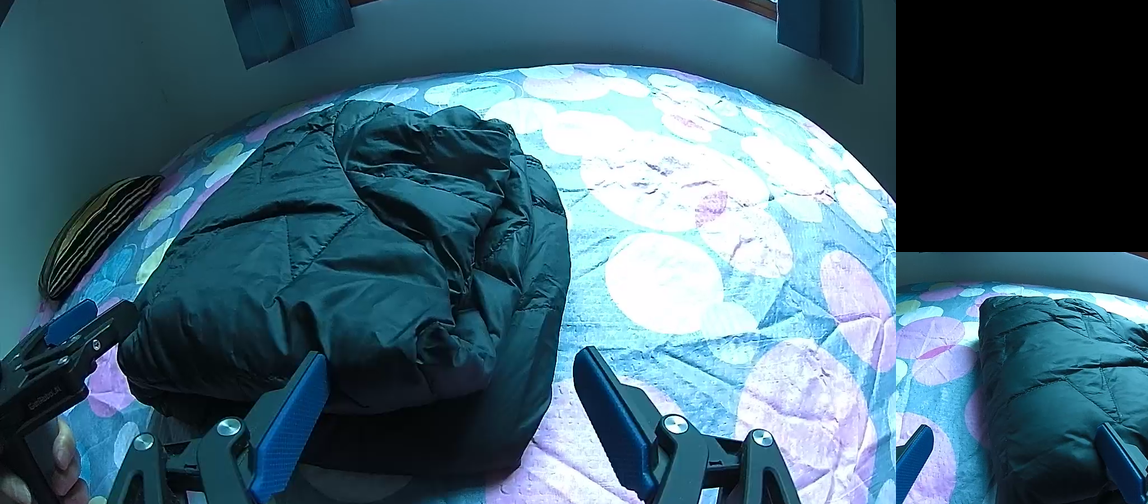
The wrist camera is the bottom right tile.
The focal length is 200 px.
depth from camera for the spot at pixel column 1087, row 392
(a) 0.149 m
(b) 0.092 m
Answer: a
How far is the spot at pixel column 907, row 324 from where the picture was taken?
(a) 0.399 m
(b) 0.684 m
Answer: a
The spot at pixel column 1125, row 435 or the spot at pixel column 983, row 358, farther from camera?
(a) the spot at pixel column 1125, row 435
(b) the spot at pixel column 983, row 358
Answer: b
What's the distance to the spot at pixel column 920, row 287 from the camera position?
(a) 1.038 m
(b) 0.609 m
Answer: b
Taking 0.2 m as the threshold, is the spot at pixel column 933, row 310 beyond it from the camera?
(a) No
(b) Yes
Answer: b
